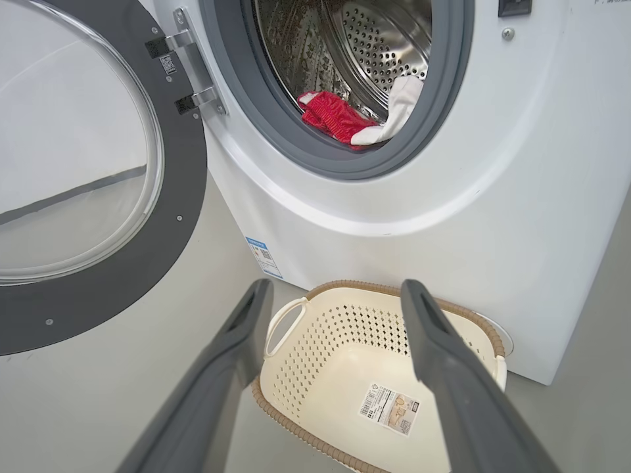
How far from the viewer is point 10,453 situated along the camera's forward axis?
0.592 m

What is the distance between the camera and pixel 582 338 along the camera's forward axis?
48.8 cm

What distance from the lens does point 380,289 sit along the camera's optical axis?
49.7cm

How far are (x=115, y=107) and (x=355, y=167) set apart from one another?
0.333m

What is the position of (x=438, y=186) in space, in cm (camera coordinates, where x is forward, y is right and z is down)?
(36.6, 13.9, -5.7)

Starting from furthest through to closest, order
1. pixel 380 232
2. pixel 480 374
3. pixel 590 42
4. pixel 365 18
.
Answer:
pixel 365 18 → pixel 380 232 → pixel 590 42 → pixel 480 374

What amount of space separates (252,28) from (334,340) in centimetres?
51.8

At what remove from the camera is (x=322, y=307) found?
544 mm

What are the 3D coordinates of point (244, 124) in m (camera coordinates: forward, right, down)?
(0.523, -0.111, -0.174)

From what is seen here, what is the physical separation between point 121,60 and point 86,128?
10.1 centimetres

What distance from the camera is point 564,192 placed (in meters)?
0.270

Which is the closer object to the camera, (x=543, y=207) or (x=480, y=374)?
(x=480, y=374)

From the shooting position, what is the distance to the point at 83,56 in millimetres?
412

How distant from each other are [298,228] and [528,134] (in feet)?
1.240

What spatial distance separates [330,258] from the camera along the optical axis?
0.565 m

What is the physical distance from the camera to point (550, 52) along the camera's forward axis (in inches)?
9.15

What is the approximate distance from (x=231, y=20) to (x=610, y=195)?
48.2 cm

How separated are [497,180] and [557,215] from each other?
6.1cm

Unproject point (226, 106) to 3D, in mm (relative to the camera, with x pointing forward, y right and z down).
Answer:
(524, -139, -202)

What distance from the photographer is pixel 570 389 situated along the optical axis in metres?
0.435

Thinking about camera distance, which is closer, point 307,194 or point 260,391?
point 260,391

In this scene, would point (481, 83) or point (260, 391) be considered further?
point (260, 391)

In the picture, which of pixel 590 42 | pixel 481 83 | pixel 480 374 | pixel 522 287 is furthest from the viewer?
pixel 522 287
